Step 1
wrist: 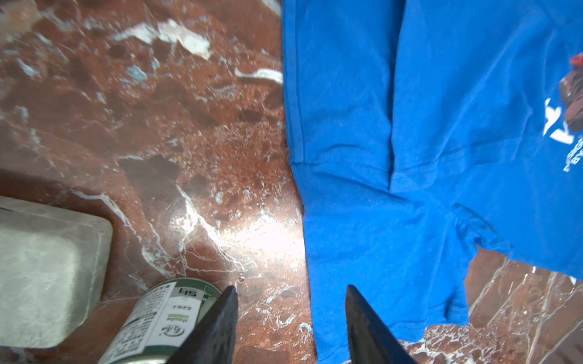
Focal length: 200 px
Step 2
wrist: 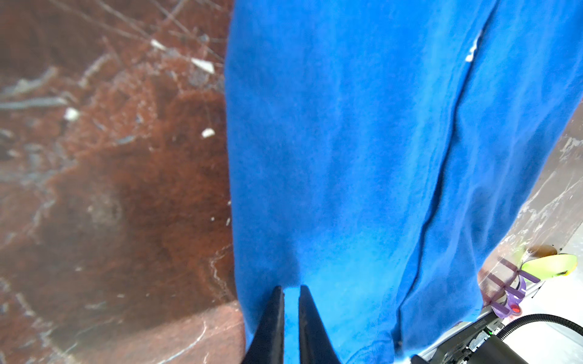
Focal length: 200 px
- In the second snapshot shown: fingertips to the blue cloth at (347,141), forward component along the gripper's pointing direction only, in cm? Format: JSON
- {"result_cm": 1.8}
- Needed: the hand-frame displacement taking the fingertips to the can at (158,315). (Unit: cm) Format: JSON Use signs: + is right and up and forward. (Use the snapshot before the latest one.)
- {"right_cm": -8.0, "up_cm": -3.7, "forward_cm": 1.7}
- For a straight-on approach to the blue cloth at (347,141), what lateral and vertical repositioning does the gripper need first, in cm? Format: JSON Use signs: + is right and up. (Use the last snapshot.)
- {"right_cm": 2.4, "up_cm": 6.4}
